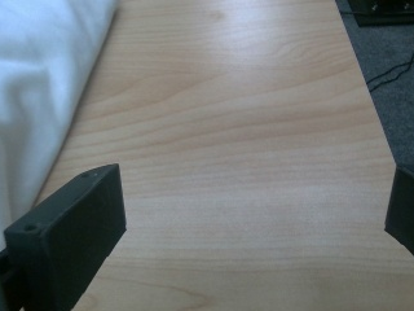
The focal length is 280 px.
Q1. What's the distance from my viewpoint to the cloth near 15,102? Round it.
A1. Depth: 15 cm.

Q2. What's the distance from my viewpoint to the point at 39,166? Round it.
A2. Depth: 16 cm.

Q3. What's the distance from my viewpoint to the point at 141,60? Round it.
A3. Depth: 20 cm.

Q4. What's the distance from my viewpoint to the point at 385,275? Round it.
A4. Depth: 12 cm.

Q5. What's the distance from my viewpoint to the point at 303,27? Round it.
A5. Depth: 20 cm.

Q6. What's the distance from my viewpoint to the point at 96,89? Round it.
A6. Depth: 19 cm.

